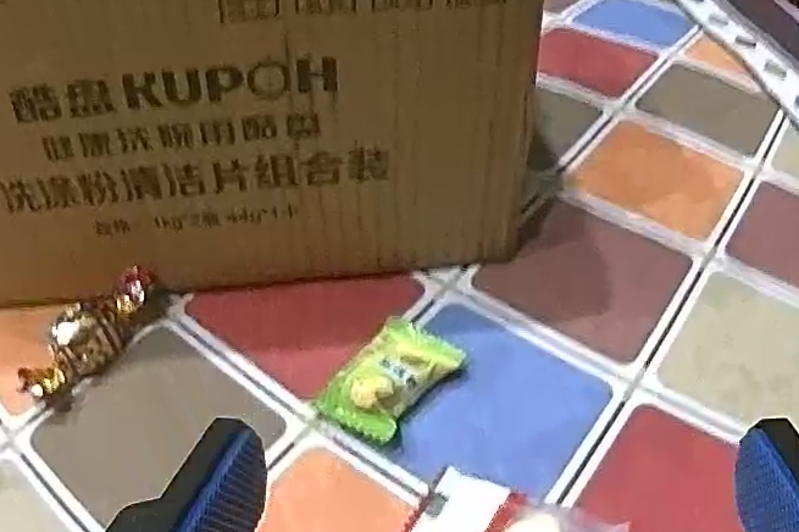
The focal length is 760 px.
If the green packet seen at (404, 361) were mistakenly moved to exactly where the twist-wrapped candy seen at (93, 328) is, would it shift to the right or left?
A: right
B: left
B
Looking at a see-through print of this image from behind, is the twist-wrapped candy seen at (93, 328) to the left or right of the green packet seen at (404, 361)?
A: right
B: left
A
